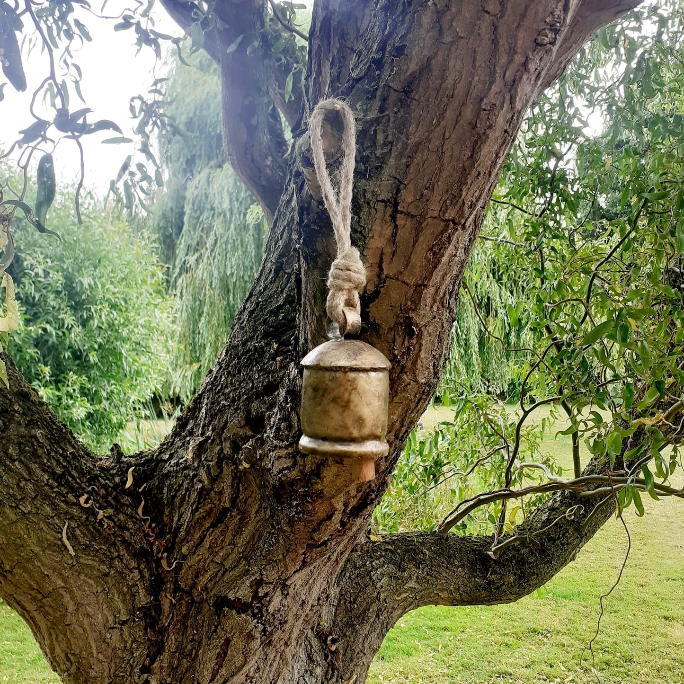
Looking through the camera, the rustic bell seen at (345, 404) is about 108 cm away.
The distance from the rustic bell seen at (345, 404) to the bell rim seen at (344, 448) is 5 cm.
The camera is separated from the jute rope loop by 110 cm.
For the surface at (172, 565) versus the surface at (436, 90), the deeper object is the surface at (172, 565).
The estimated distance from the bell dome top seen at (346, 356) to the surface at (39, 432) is 61 cm.
